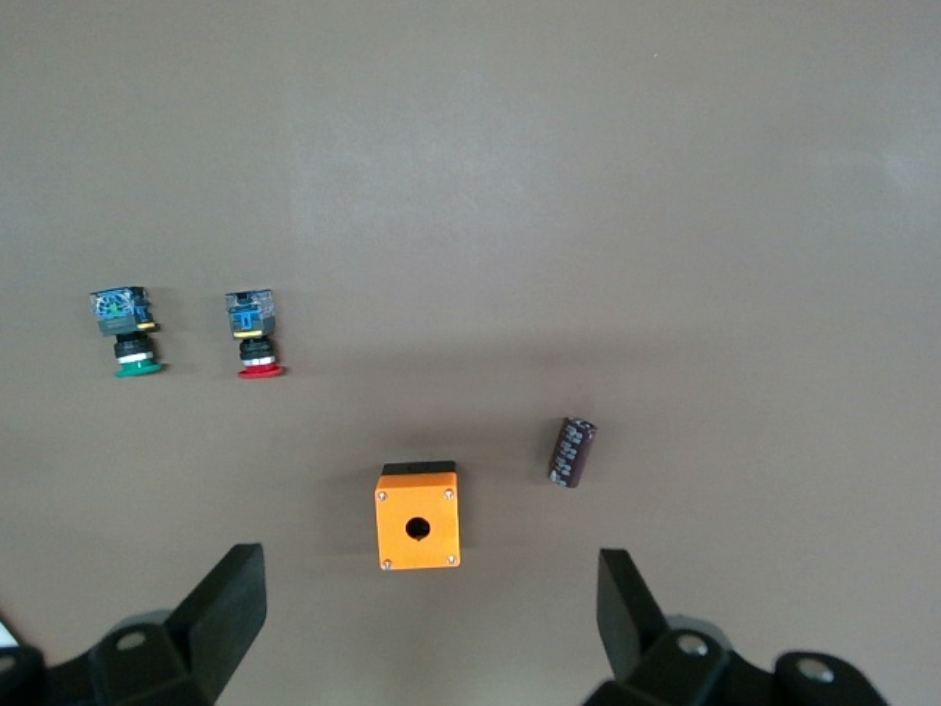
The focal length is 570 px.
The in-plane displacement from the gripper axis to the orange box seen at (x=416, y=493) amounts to 3.7 cm left and 10.1 cm down.
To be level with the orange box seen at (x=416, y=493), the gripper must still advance 32.9 cm.
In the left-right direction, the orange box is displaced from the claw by 3.7 cm left.
